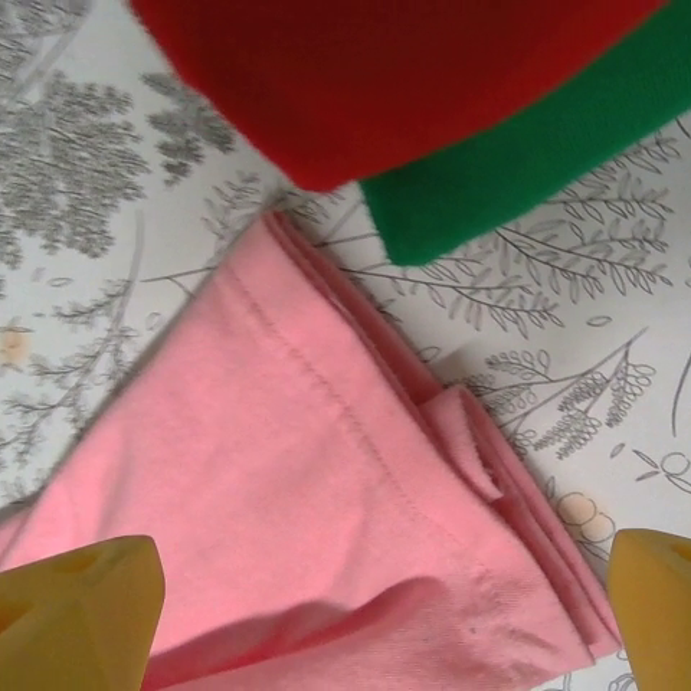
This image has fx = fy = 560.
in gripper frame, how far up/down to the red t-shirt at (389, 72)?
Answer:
Up 2.9 inches
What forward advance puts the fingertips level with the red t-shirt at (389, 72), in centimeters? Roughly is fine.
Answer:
1 centimeter
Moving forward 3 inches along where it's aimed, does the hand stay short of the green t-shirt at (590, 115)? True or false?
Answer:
False
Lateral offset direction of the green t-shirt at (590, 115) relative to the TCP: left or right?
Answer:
Right
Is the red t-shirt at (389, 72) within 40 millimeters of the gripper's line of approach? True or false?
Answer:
False
